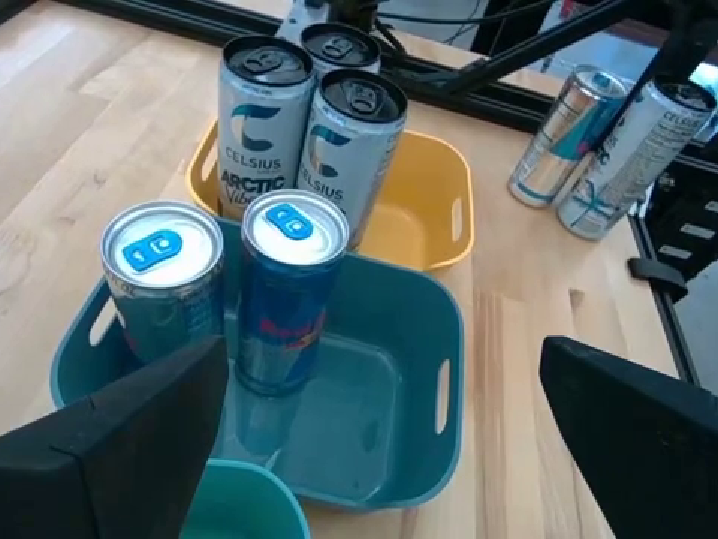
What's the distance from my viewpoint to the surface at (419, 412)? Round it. I'd estimate 31 cm.
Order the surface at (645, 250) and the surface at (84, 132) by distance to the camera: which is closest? It's the surface at (84, 132).
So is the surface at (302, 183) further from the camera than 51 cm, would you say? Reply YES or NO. NO
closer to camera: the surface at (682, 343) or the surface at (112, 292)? The surface at (112, 292) is closer to the camera.
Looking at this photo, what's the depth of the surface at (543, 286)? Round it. Estimated at 45 cm.
